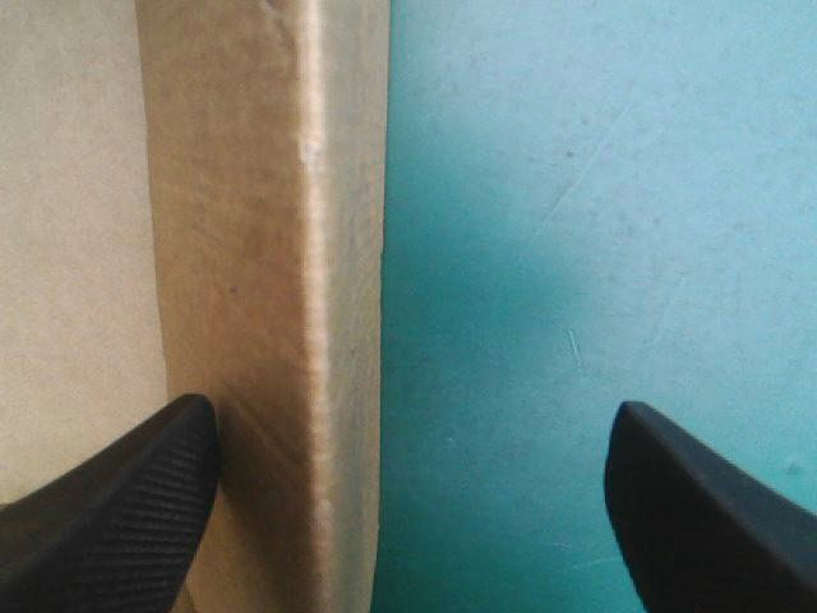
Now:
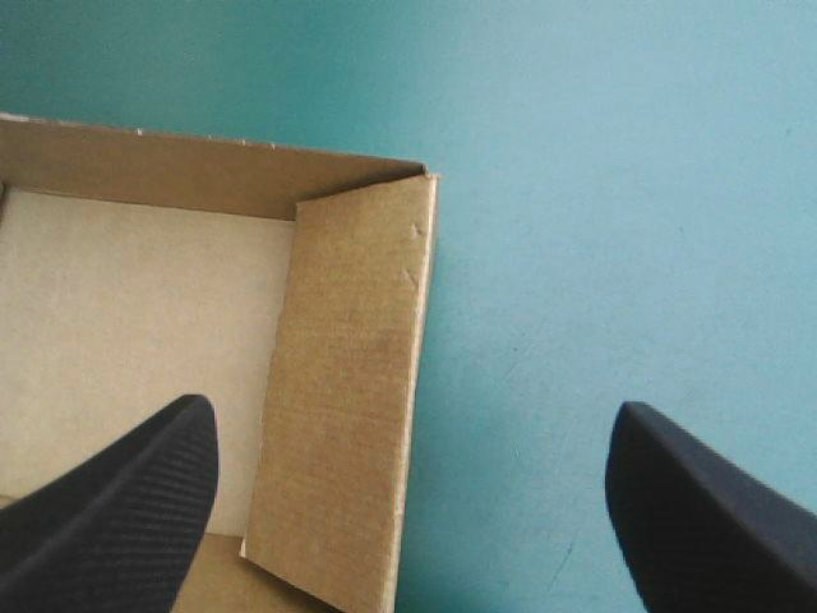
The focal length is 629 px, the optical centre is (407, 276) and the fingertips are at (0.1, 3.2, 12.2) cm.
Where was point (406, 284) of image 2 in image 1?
[272, 48]
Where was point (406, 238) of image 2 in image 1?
out of view
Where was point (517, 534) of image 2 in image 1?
[575, 473]
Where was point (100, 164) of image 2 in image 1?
out of view
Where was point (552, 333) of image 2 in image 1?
[644, 114]
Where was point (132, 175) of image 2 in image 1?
out of view
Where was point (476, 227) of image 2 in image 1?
out of view
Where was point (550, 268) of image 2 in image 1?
out of view
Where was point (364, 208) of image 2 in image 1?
out of view
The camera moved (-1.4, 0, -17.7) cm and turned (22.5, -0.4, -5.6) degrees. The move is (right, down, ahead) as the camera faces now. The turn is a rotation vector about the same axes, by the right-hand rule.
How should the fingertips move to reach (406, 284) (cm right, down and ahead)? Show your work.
In image 1: (272, 48)
Lens distortion: small
Without the rotation = (272, 48) rotated by (-22.5, 0.4, 5.6) degrees = (295, 293)
Shift in x = 295 - 406 = -111 px
Pixels from centre = 295 - 407 = -112 px
Depth = (focal length * move right - pixels from centre * move ahead) / shift = (629 * (-1.4) - (-112) * (-17.7)) / (-111) = (-880.6 - 1982.4) / (-111) = -2863 / (-111) = 25.8 cm
Right of the camera = (x - centre x) * depth / focal length = (406 - 407) * 25.8 / 629 = 0.0 cm
Down from the camera = (y - centre y) * depth / focal length = (284 - 276) * 25.8 / 629 = 0.3 cm
Offset = (right, down, depth) - fingertips = (0.0, 0.3, 25.8) - (0.1, 3.2, 12.2) = (-0.1, -2.9, 13.6) cm
Between the fingers? no
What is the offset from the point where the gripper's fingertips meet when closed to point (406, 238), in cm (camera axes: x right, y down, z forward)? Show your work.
In image 1: out of view, so can't triangulate
Depth: about 26.2 cm
Right of the camera = (x - centre x) * depth / focal length = (406 - 407) * 26.2 / 629 = 0.0 cm
Down from the camera = (y - centre y) * depth / focal length = (238 - 276) * 26.2 / 629 = -1.6 cm
Offset = (right, down, depth) - fingertips = (0.0, -1.6, 26.2) - (0.1, 3.2, 12.2) = (-0.1, -4.8, 14.0) cm
Between the fingers? no
